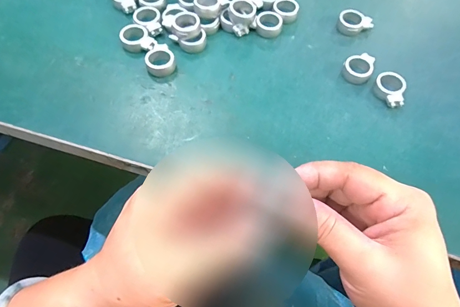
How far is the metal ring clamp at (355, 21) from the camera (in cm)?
32.4
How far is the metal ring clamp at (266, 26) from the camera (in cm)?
31.9
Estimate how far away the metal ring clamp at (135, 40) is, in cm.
30.4
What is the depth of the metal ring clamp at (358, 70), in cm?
30.1
